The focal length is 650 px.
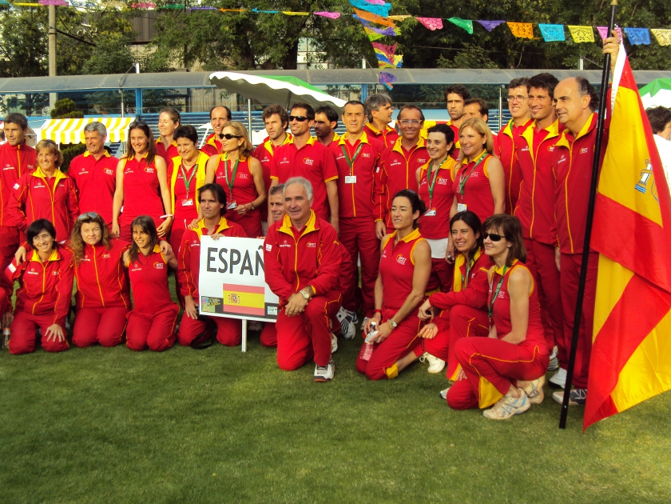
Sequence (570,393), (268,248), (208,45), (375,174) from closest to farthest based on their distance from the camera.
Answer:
1. (570,393)
2. (268,248)
3. (375,174)
4. (208,45)

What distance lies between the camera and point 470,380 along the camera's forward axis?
4.39 metres

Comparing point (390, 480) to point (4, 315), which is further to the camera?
point (4, 315)

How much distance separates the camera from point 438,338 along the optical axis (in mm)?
5333

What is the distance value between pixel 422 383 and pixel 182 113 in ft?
61.3

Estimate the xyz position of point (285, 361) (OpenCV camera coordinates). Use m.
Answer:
(-0.41, 0.90, 5.36)

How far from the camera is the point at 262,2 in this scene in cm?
2348

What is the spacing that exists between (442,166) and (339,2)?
754 inches

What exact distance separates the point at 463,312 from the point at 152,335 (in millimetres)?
2768

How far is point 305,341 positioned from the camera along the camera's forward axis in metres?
5.41

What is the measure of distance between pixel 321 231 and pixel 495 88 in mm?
16835

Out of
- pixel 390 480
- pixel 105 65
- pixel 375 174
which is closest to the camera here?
pixel 390 480

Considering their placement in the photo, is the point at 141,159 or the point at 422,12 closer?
the point at 141,159

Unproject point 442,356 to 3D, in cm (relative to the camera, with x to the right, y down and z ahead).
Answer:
(88, 86, 535)

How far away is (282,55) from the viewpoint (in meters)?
24.2

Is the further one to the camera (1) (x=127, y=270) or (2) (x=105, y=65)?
(2) (x=105, y=65)

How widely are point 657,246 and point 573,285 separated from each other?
0.70 meters

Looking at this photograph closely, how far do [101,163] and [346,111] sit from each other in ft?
8.63

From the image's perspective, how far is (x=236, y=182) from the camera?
20.7 ft

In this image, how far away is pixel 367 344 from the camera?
5328mm

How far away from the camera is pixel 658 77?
20.7 metres

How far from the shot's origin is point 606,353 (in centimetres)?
400

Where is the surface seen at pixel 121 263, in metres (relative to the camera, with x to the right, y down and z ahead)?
(-2.01, 0.11, 6.07)
